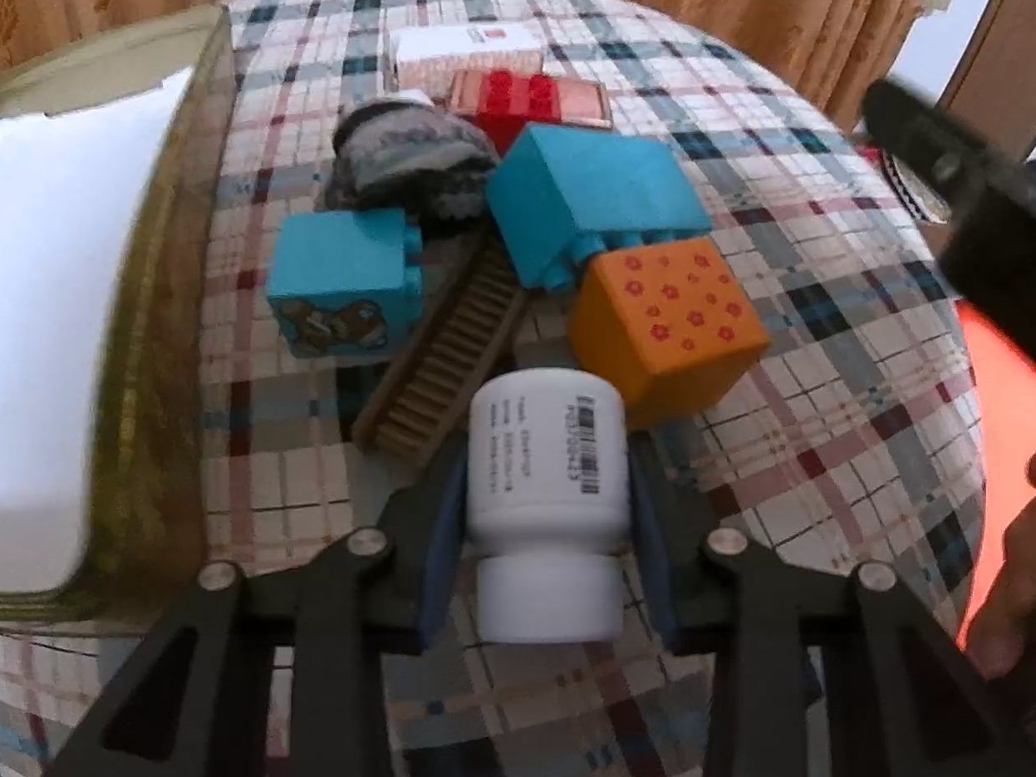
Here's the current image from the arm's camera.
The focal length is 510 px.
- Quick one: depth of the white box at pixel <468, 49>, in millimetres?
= 226
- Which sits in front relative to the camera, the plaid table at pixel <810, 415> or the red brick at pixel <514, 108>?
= plaid table
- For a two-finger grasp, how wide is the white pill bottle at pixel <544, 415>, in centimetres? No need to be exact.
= 3
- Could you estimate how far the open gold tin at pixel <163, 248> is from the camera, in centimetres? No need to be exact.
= 11
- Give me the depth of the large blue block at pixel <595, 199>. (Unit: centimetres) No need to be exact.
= 14
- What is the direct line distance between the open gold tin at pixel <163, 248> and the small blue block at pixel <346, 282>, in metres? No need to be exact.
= 0.06
